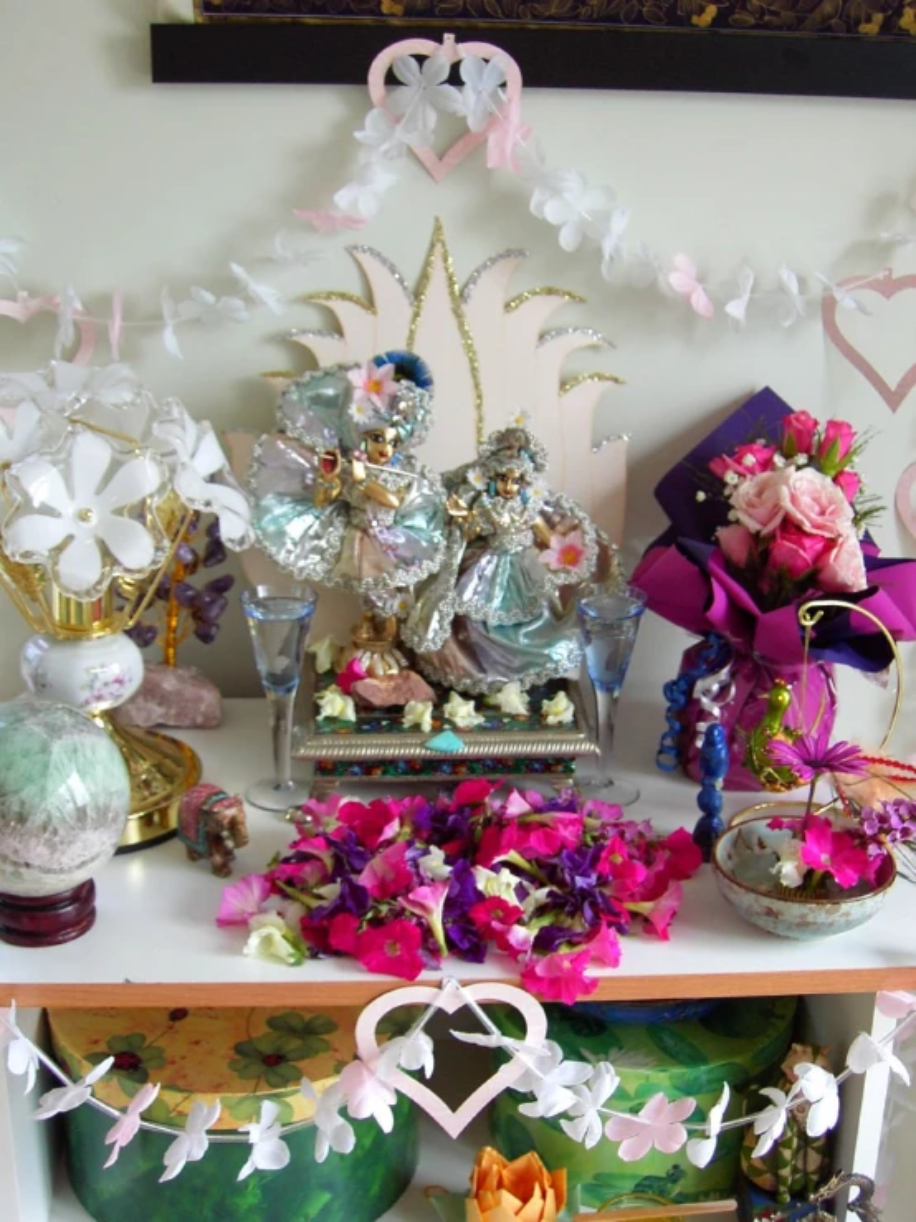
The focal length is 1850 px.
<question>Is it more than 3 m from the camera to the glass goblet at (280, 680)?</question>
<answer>no</answer>
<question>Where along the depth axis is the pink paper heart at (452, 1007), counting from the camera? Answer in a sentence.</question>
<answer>It's about 1.17 m away.</answer>
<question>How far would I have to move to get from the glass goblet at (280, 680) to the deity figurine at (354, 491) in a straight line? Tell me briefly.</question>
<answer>Close to 0.15 m.</answer>
